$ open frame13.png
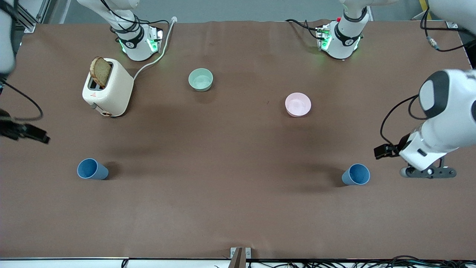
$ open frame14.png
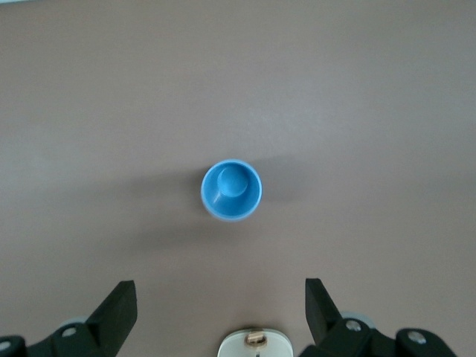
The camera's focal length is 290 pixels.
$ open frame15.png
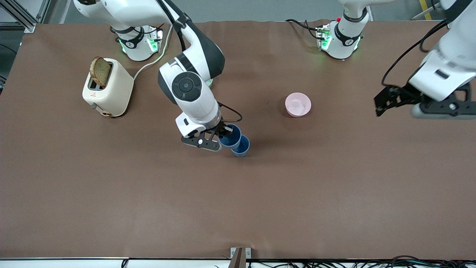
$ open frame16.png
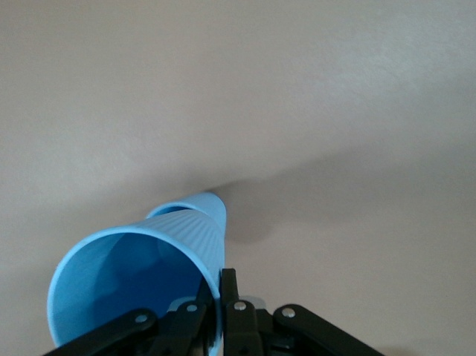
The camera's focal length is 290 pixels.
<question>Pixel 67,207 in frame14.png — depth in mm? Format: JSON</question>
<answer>{"result_mm": 502}</answer>
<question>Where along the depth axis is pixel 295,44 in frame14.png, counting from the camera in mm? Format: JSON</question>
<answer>{"result_mm": 472}</answer>
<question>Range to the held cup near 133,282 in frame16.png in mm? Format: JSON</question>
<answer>{"result_mm": 194}</answer>
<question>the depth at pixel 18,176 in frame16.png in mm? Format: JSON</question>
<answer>{"result_mm": 394}</answer>
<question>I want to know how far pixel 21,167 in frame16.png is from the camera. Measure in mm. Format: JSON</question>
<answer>{"result_mm": 392}</answer>
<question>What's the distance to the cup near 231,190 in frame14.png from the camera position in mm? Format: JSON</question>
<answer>{"result_mm": 479}</answer>
